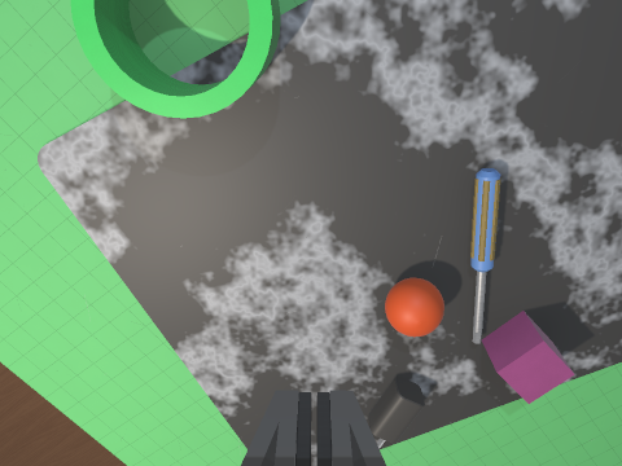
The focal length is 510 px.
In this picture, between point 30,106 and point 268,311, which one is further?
point 268,311

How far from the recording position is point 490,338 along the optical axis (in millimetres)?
372

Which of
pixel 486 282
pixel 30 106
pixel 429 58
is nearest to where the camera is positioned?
pixel 429 58

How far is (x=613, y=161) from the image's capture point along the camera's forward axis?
322 millimetres

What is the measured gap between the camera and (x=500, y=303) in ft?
1.200

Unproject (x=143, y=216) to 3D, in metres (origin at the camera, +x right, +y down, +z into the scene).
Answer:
(-0.113, -0.011, 0.347)

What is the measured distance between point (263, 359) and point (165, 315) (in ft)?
0.264

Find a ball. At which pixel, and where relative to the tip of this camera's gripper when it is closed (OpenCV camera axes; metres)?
(415, 307), offset (0.066, 0.013, 0.227)

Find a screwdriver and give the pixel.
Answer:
(483, 237)

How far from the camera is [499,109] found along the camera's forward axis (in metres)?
0.312

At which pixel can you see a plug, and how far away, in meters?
[395,410], 0.375 meters

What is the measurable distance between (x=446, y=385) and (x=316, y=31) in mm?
276

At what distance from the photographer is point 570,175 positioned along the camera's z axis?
327 millimetres

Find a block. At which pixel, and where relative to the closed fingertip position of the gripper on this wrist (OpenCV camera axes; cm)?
(526, 357), offset (14.4, 4.9, 23.9)

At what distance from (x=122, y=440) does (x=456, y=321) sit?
0.291 meters

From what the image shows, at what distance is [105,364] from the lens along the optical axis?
0.399 meters

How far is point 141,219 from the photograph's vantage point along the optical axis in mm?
348

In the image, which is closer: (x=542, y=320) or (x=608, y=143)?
(x=608, y=143)

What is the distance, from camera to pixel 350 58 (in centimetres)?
30.3

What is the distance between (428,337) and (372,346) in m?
0.042

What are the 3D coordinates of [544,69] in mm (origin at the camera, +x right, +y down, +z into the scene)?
(140, -98, 302)
